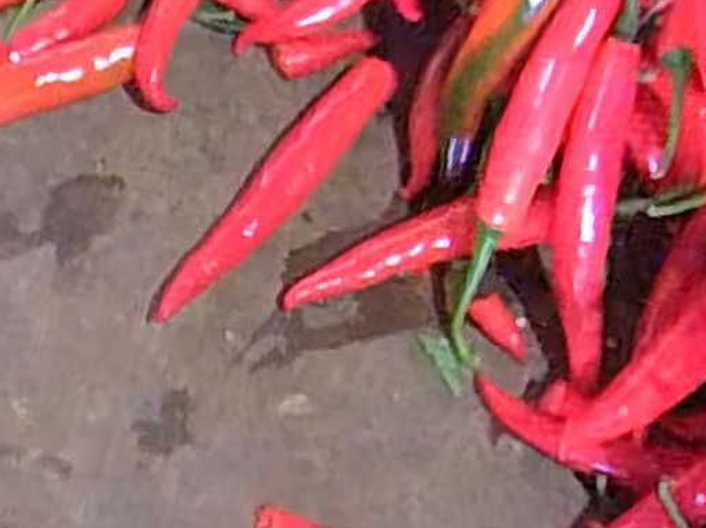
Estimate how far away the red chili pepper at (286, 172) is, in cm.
43.8
